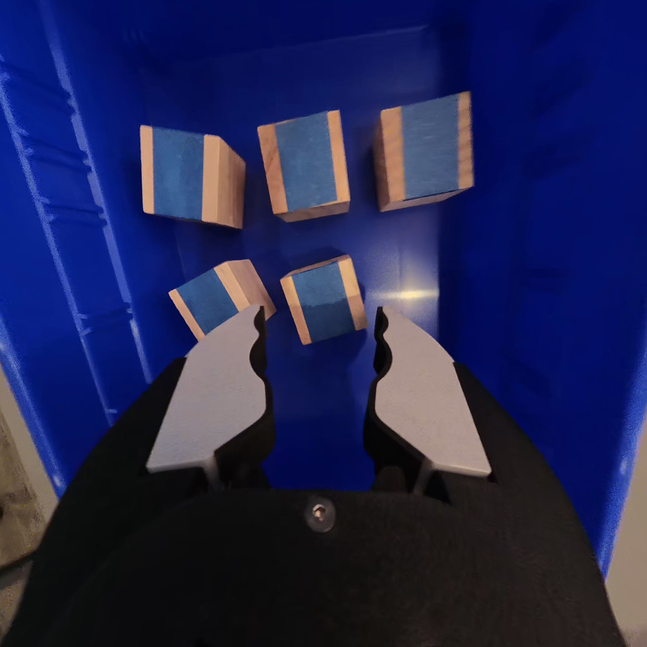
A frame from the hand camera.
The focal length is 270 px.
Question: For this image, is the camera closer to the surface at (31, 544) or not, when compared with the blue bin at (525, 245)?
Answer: No

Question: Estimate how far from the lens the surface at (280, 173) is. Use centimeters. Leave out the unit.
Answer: 13.2

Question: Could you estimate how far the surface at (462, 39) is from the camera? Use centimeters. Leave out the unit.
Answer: 14.6

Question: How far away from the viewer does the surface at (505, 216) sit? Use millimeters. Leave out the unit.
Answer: 131

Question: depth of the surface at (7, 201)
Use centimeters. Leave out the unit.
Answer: 9.6

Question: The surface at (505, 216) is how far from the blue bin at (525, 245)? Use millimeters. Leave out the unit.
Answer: 19

